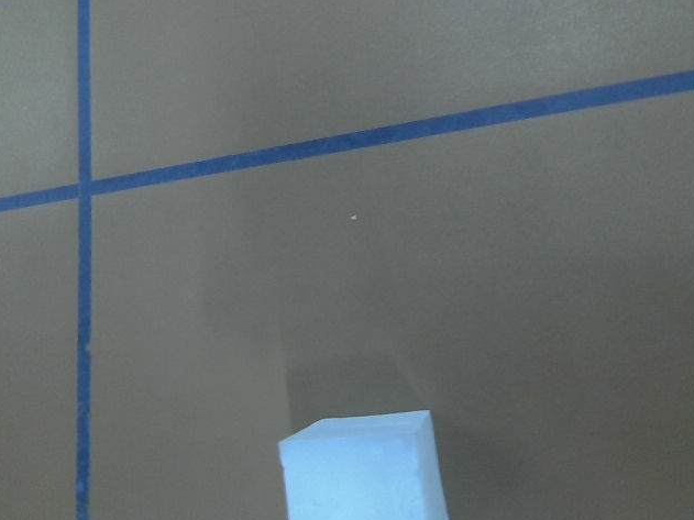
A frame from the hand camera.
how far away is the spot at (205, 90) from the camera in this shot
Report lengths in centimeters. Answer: Its depth is about 32.0 cm.
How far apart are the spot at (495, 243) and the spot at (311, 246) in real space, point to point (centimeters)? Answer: 10.0 cm or so.
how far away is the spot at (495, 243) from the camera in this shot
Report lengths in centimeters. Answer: 26.1 cm, roughly.
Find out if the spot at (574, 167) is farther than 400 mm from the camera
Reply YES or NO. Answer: NO.
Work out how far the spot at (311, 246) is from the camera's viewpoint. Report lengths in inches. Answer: That's 11.3 in.
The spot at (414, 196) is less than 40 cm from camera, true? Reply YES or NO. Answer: YES.
